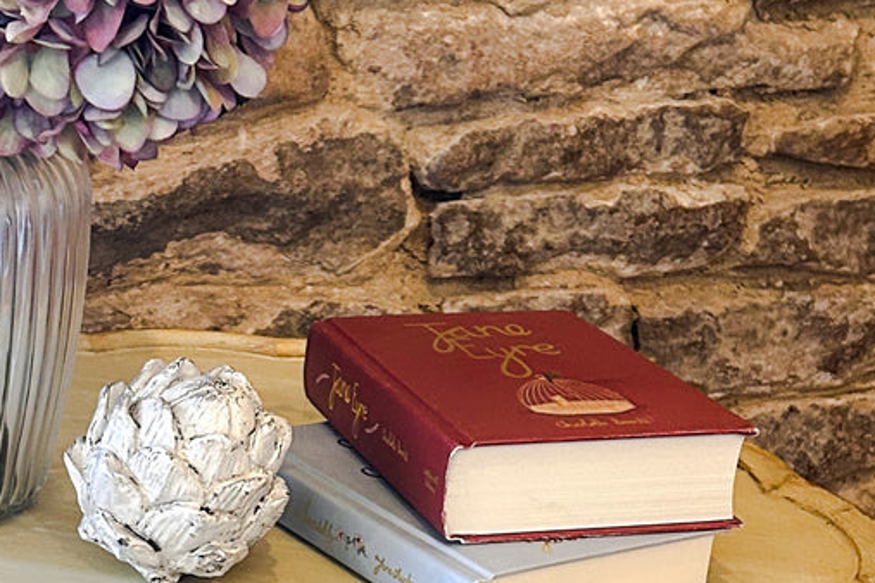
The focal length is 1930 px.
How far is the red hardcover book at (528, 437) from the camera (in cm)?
117.6
